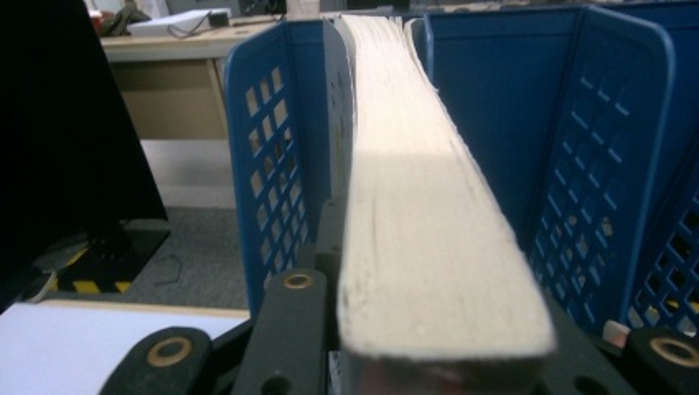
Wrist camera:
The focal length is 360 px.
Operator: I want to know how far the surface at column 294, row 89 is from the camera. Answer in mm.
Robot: 228
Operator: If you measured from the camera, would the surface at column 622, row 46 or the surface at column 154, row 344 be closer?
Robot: surface at column 154, row 344
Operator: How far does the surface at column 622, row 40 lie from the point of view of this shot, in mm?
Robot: 154
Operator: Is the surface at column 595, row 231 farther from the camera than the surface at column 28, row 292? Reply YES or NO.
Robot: NO
